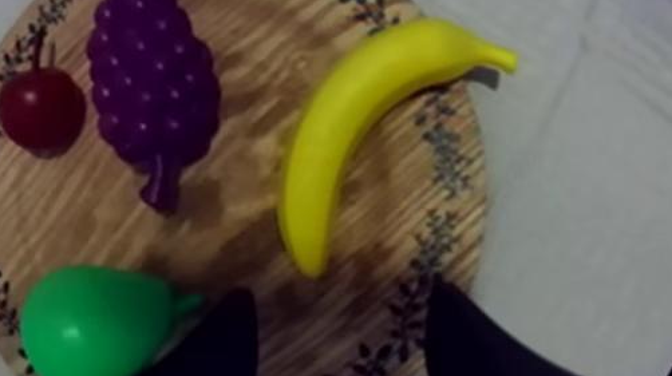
(1) How far into the scene is point (487, 277), counting from the camera? Tell me briefly.
Solution: 275 mm from the camera.
(2) is point (79, 373) more distant from the lens than point (222, 182)
Solution: no
(3) How far away does point (628, 329) sit from the point where this was shot? Tell me briefly.
Solution: I'd say 267 mm.
(4) How far apart, point to point, are point (612, 97) and point (628, 329)? Tell me briefly.
Solution: Close to 143 mm.
(5) Report the point-to-point distance between point (222, 182) and point (487, 277). Tell me briefly.
Solution: Best guess: 158 mm.
